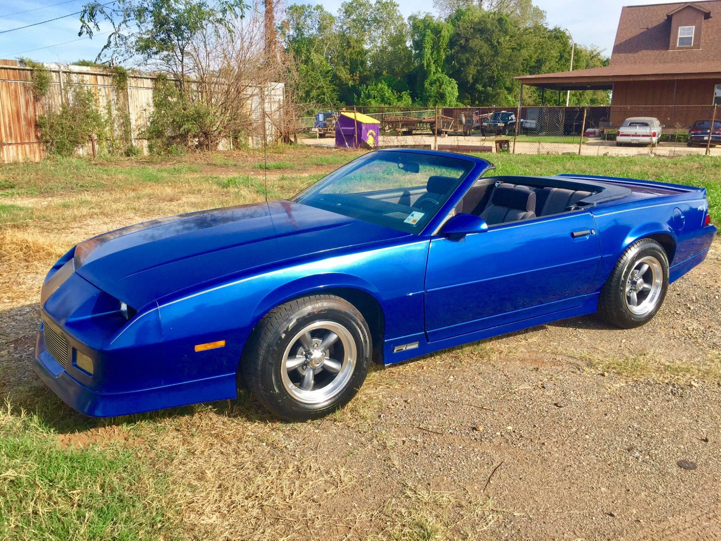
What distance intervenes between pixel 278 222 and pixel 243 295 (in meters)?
1.01

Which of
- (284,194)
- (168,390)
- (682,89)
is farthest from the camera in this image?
(682,89)

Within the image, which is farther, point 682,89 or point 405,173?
point 682,89

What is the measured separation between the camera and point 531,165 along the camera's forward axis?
16.3 metres

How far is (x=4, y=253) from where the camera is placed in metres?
6.55

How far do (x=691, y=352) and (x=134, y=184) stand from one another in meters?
10.8

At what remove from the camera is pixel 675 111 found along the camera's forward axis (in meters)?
33.4

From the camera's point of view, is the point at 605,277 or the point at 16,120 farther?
the point at 16,120

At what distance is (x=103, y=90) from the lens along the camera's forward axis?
59.3ft

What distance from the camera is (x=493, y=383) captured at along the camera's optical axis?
13.0 ft

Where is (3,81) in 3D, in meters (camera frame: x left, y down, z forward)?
(8.94, -4.74, 16.05)

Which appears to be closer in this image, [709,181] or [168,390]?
[168,390]

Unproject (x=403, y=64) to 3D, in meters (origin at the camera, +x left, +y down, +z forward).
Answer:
(-4.09, -19.37, 60.12)

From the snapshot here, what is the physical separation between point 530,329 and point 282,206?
2110mm

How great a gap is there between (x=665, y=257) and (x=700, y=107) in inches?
1271

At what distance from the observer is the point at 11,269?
6188 mm

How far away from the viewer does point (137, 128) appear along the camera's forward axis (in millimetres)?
18984

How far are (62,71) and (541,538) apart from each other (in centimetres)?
1798

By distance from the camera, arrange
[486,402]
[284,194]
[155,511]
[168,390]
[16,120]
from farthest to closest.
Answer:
[16,120] > [284,194] > [486,402] > [168,390] > [155,511]

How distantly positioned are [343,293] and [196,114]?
1733cm

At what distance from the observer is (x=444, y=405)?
3.69 metres

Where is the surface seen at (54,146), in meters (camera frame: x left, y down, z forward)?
(8.09, -3.27, 16.92)

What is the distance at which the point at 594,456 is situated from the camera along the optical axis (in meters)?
3.18
